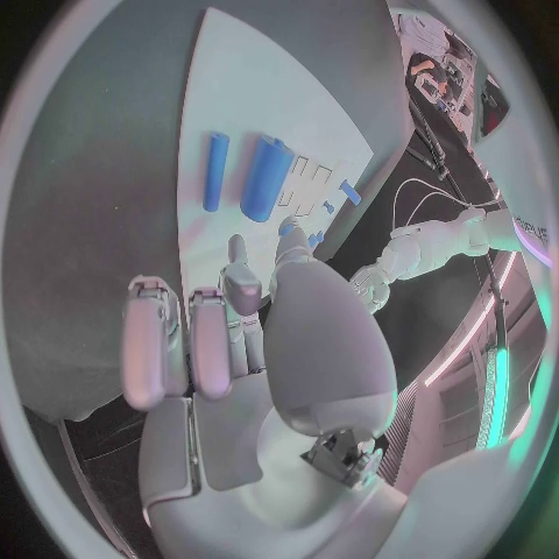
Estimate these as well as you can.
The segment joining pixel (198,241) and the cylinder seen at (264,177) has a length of 0.085 metres.
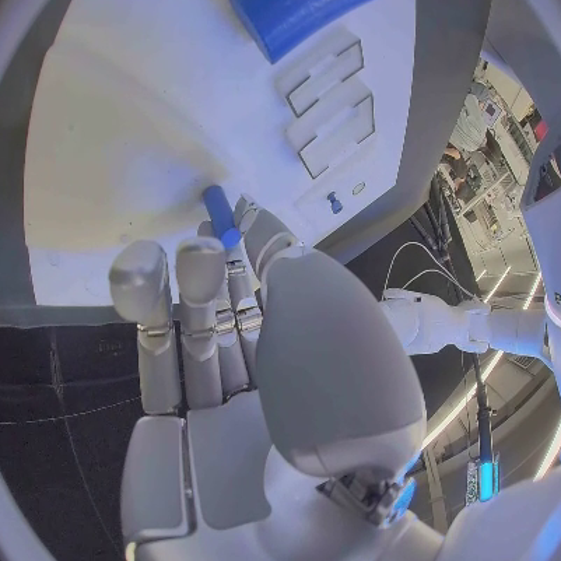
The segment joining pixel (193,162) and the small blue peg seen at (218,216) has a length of 0.037 metres.
